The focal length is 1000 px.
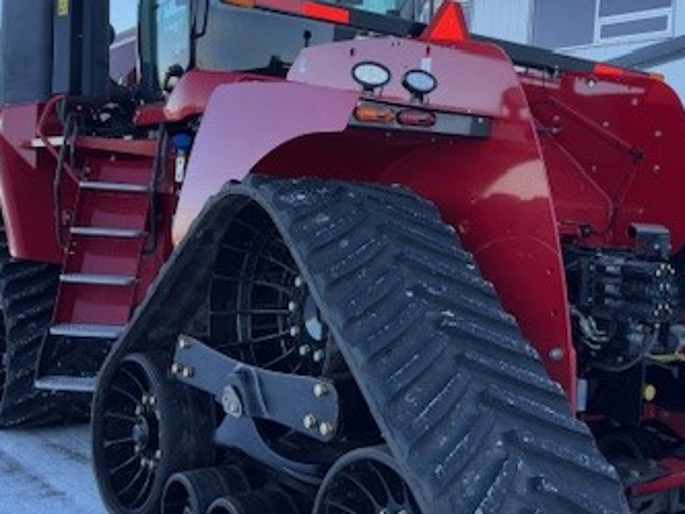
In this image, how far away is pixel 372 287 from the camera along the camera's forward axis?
2.80 m

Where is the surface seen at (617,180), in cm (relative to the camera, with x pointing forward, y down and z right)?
(384, -30, 107)

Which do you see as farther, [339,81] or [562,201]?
[562,201]

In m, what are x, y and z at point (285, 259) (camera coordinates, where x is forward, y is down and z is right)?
(3.57, 0.01, -0.20)

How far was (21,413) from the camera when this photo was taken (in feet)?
19.1

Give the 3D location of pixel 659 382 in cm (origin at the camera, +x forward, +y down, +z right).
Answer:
(382, 49, 122)

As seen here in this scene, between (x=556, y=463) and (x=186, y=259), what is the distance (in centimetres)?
165

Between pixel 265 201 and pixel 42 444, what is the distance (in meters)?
3.13

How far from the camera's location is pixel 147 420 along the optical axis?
4.06m

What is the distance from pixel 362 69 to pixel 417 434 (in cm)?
107

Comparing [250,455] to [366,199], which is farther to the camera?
[250,455]

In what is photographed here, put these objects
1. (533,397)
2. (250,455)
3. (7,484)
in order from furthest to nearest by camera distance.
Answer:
(7,484) > (250,455) > (533,397)

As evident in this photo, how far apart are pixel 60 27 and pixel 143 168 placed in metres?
0.81

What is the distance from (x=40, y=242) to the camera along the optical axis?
18.4 ft

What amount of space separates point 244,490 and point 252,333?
0.56m

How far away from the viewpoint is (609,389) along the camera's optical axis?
367cm

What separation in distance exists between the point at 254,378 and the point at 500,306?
3.14 ft

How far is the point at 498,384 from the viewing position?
2.56 meters

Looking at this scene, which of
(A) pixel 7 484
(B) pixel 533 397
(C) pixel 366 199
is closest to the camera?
(B) pixel 533 397

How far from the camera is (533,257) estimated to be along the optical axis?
298 cm

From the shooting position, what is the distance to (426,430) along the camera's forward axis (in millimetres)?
2504

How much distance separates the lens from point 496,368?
2584 mm

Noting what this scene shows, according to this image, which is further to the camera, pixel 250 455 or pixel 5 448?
pixel 5 448
